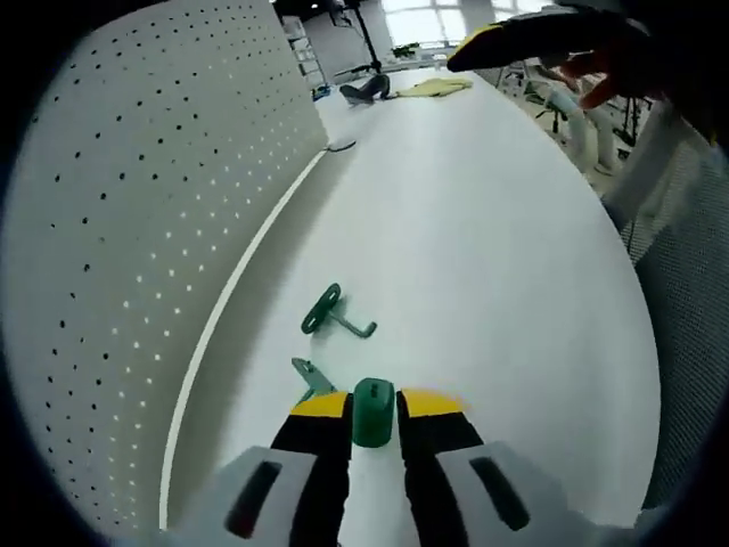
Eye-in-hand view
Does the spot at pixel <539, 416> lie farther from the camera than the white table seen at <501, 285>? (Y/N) N
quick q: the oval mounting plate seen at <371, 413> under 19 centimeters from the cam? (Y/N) Y
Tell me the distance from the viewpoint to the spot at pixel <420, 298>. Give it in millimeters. 173 millimeters
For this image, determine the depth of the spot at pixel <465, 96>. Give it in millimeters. 481 millimeters
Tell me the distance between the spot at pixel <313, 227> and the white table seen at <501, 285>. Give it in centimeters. 20.1 centimeters
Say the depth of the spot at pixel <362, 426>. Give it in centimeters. 11.6 centimeters
